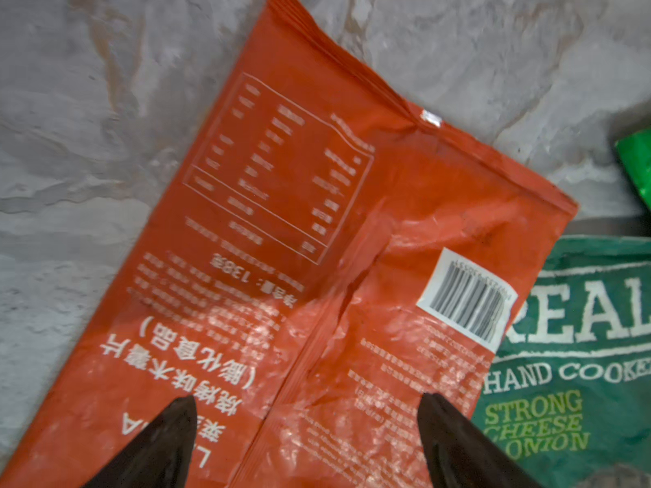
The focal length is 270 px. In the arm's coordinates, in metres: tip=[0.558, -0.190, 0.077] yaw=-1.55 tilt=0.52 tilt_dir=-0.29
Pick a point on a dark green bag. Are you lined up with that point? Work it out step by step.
Dark green bag: pixel (589, 402)
Where the gripper would land: (292, 354)
Offset right in the image ~ 0.175 m
Offset up in the image ~ -0.033 m
Image right, in the arm's axes = (cos(yaw), sin(yaw)) = (cos(-1.55), sin(-1.55)) = (0.021, -1.000)
Image up, in the arm's axes = (-sin(yaw), cos(yaw)) = (1.000, 0.021)
Move = offset right * image right + offset up * image up = 0.175 * (0.021, -1.000) + (-0.033) * (1.000, 0.021) = (-0.029, -0.176) m
Target = tip + move = (0.558, -0.190) + (-0.029, -0.176) = (0.529, -0.366) m
Distance to move = sqrt((-0.029)**2 + (-0.176)**2) = 0.178 m
Lined up (within 0.02 m)? 0.178 >= 0.02, so no
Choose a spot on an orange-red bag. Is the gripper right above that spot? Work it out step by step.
Orange-red bag: pixel (329, 270)
Where the gripper would land: (292, 354)
Offset right in the image ~ 0.020 m
Offset up in the image ~ 0.042 m
Image right, in the arm's axes = (cos(yaw), sin(yaw)) = (cos(-1.55), sin(-1.55)) = (0.021, -1.000)
Image up, in the arm's axes = (-sin(yaw), cos(yaw)) = (1.000, 0.021)
Move = offset right * image right + offset up * image up = 0.020 * (0.021, -1.000) + 0.042 * (1.000, 0.021) = (0.042, -0.019) m
Target = tip + move = (0.558, -0.190) + (0.042, -0.019) = (0.600, -0.209) m
Distance to move = sqrt(0.042**2 + (-0.019)**2) = 0.046 m
Lined up (within 0.02 m)? 0.046 >= 0.02, so no
